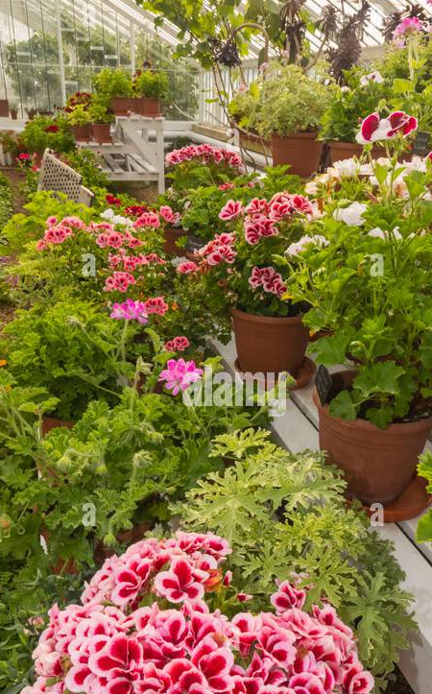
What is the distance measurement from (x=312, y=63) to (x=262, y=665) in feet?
12.3

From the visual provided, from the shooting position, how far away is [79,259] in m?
3.29

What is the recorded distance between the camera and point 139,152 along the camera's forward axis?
8574 millimetres

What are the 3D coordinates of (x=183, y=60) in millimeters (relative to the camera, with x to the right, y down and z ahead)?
(-662, -5970, 14448)

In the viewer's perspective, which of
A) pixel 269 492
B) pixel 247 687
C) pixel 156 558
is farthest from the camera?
pixel 269 492

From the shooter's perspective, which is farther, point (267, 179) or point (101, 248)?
point (101, 248)

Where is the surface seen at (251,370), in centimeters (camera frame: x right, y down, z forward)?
(12, 9, 223)

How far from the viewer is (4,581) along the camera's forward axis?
214 centimetres

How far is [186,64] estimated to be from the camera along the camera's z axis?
14.4 metres

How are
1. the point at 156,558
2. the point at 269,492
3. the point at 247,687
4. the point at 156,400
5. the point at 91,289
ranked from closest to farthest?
the point at 247,687 → the point at 156,558 → the point at 269,492 → the point at 156,400 → the point at 91,289

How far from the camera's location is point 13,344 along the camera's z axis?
274 centimetres

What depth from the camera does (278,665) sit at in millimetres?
847

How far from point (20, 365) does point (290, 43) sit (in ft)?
8.29

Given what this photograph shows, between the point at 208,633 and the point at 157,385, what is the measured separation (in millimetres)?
1503

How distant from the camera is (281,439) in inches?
78.0

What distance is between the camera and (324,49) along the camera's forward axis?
3796 mm

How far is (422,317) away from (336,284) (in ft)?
0.67

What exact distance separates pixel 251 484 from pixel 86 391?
117 centimetres

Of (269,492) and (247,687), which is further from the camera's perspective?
(269,492)

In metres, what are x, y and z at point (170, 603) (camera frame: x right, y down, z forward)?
(-0.08, 0.43, 1.00)

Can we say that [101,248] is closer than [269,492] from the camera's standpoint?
No

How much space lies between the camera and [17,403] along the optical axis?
178cm

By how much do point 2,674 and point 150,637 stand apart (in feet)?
2.68
